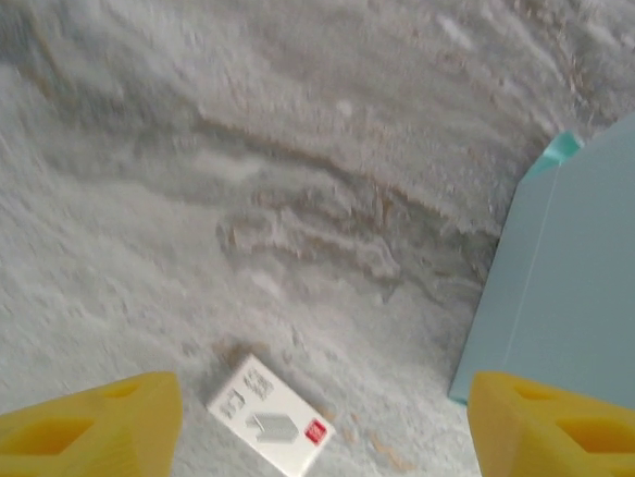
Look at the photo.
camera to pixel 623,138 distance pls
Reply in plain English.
Pixel 623,138 sits 0.197 metres from the camera.
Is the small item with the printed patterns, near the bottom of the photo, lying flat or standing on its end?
Lying flat
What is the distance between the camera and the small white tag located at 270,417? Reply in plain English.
From the lens, the small white tag located at 270,417 is about 0.193 metres away.
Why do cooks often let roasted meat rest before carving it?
Resting helps the meat hold on to its juices when it is cut.
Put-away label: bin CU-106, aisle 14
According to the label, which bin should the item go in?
Bin CU-106
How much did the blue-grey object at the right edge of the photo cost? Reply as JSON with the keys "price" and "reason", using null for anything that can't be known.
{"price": null, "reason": "The photo doesn't show what it cost."}
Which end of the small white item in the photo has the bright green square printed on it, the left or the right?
Right, but it's red, not green
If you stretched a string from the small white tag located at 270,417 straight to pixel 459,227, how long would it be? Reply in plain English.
Measured in 3D, the distance from the small white tag located at 270,417 to pixel 459,227 is 0.160 metres.
